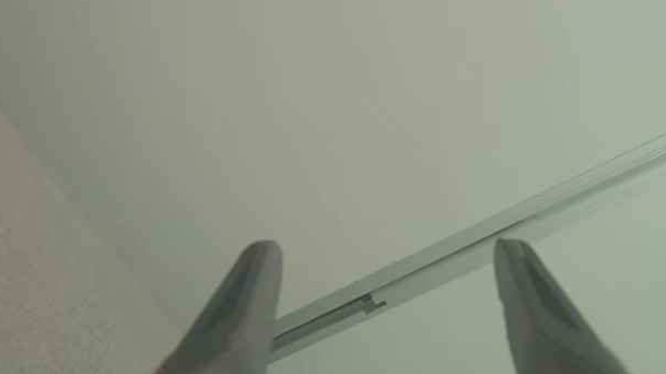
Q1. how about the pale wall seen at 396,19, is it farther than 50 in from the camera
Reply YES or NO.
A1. NO

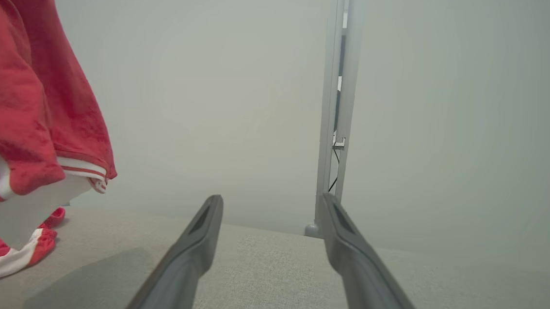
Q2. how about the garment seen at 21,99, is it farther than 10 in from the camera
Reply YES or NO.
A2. NO

